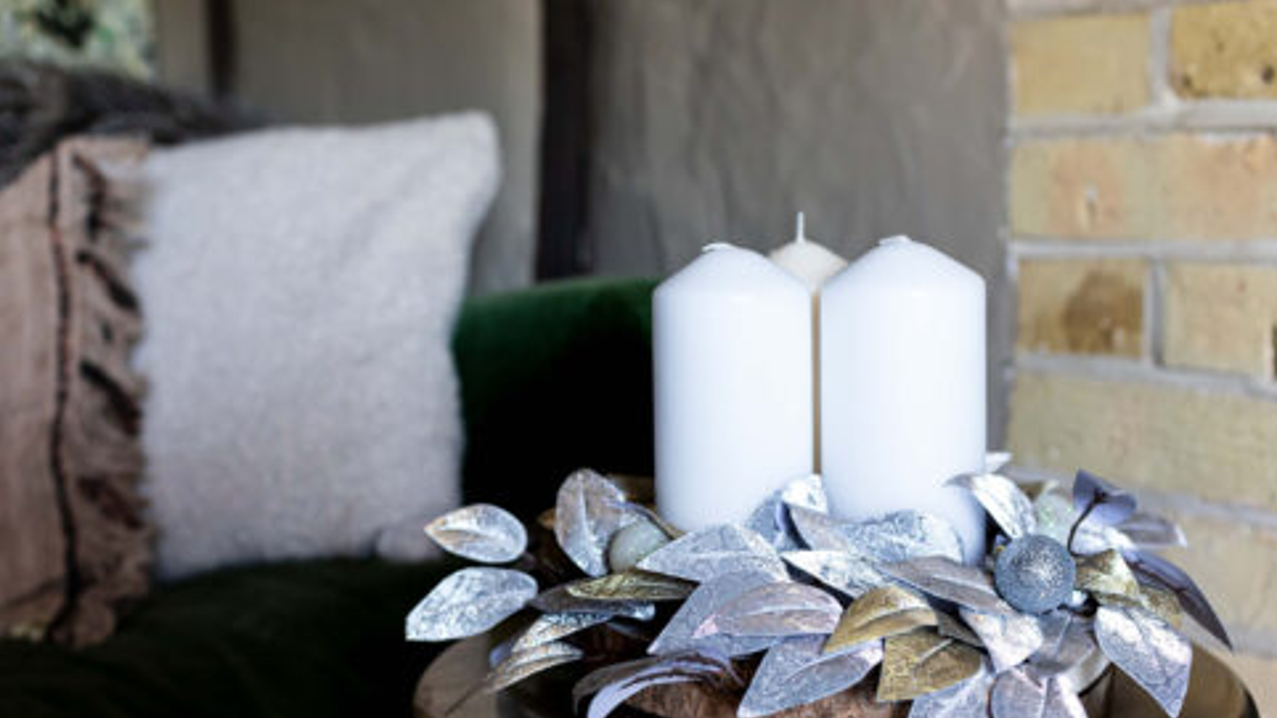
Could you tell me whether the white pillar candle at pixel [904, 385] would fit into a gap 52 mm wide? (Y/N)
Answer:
N
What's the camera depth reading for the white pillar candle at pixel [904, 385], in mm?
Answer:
1031 mm
